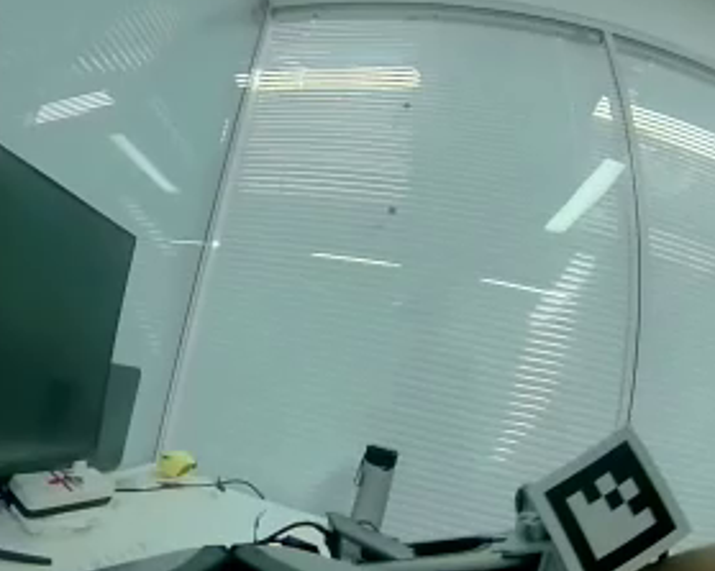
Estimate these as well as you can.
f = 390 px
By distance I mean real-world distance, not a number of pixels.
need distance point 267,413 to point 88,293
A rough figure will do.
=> About 62 centimetres.
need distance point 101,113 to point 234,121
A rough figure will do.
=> About 63 centimetres.
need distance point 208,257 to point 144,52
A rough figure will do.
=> About 57 centimetres.
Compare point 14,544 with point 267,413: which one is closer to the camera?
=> Point 14,544.
